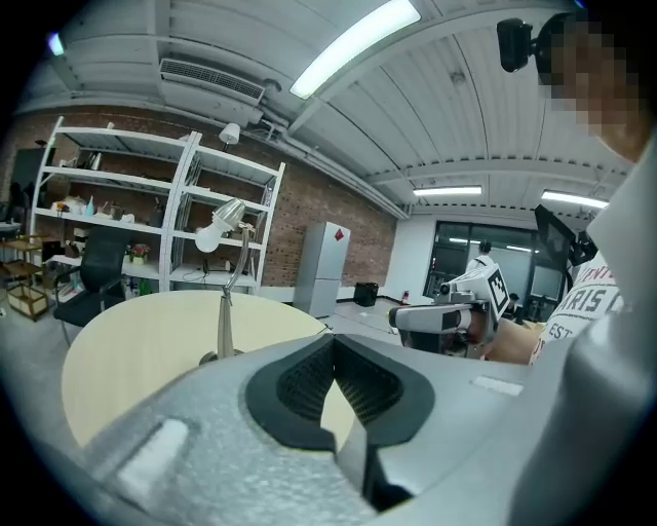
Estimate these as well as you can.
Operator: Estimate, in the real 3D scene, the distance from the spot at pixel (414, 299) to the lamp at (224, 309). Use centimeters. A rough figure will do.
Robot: Around 454cm.
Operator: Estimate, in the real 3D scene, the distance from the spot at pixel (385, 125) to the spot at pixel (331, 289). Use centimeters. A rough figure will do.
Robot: Around 243cm.
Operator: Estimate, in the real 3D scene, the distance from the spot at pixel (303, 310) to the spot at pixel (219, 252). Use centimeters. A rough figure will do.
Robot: Around 148cm.
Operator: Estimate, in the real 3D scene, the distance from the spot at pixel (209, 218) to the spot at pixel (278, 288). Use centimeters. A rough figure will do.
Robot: Around 145cm.
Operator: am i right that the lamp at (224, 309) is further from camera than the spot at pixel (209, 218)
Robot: no
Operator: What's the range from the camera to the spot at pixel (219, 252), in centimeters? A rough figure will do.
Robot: I'd estimate 180cm.
